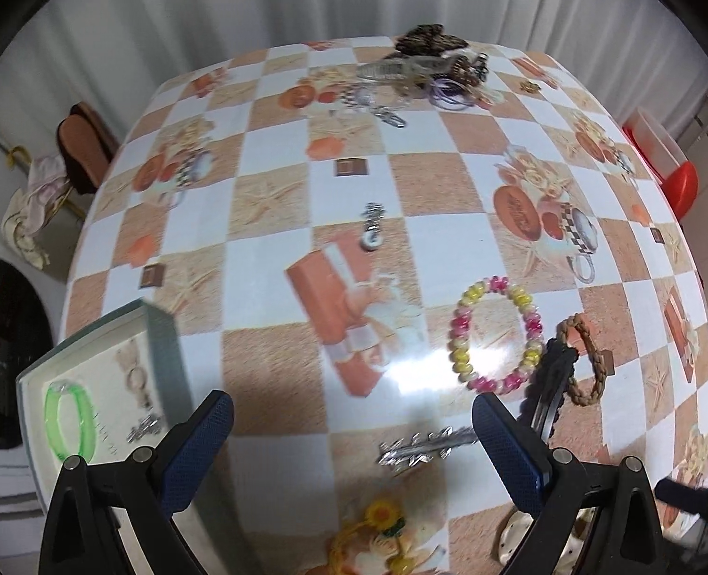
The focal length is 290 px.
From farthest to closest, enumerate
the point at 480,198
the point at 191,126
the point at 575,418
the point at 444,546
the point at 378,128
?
1. the point at 191,126
2. the point at 378,128
3. the point at 480,198
4. the point at 575,418
5. the point at 444,546

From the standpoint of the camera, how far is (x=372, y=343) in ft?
0.548

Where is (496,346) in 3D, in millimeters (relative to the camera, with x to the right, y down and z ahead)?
(88, 35, 162)

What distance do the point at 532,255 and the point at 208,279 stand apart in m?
0.234

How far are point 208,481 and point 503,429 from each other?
157 millimetres

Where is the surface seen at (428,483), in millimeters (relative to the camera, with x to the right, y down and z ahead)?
(43, 111, 134)

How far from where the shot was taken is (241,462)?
142 millimetres

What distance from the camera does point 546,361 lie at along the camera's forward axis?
0.490ft

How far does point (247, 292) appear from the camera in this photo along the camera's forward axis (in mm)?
181

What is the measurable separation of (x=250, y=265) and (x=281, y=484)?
14.2 centimetres

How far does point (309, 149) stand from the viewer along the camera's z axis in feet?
0.748

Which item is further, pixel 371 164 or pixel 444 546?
pixel 371 164

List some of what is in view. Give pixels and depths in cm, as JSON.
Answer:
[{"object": "tray", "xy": [161, 346], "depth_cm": 14.5}, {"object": "glossy table", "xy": [415, 370], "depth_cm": 16.0}]

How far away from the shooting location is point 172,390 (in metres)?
0.138

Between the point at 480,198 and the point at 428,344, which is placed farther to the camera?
the point at 480,198

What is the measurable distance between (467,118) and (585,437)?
299 millimetres

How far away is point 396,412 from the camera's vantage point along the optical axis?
0.151 metres

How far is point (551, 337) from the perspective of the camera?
0.162 metres
